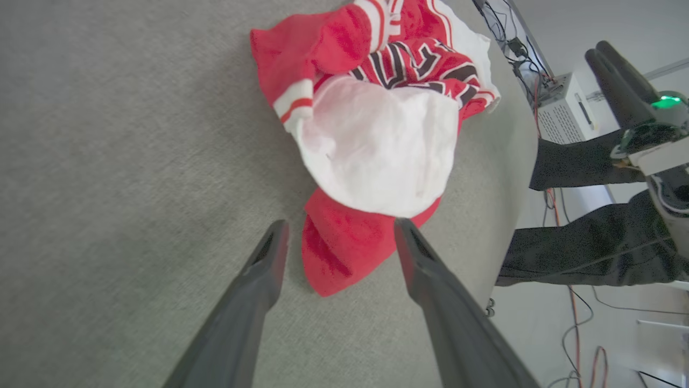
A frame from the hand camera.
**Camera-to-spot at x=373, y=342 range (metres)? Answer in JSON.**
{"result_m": 0.225}

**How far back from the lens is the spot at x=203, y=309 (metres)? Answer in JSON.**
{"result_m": 0.158}

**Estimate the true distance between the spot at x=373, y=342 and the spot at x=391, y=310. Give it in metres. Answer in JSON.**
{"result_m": 0.031}

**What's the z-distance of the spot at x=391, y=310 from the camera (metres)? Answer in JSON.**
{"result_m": 0.240}

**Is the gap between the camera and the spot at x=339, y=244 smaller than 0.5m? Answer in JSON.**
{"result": true}

